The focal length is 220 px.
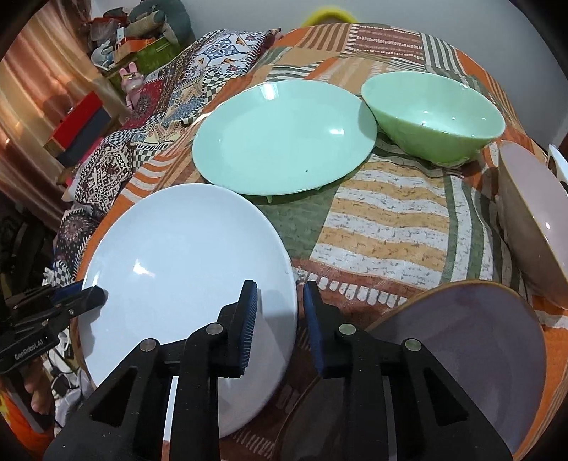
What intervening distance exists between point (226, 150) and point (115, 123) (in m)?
0.882

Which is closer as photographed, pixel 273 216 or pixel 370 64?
pixel 273 216

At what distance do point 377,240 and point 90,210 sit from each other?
2.114 feet

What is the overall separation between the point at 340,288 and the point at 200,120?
368 mm

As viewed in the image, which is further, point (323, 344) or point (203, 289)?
point (203, 289)

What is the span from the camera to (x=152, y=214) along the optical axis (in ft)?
0.552

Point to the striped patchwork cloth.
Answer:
[383,220]

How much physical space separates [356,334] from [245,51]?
2.194ft

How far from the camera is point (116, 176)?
0.464 m

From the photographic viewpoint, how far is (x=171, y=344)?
2.84 inches

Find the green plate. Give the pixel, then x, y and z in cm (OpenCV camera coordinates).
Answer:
(284, 138), at (0.6, -9.6, 20.1)

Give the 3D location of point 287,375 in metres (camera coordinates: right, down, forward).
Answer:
(0.005, 0.077, 0.104)

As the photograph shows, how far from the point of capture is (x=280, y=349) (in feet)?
0.334

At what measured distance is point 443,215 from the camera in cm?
11.5

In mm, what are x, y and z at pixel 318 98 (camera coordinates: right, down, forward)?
(47, -159, 216)

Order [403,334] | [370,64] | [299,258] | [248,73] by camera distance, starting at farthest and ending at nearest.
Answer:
[248,73] → [370,64] → [299,258] → [403,334]

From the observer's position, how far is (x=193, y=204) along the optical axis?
6.33 inches

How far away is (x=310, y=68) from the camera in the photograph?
11.42 inches

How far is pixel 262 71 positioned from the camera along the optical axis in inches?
14.46
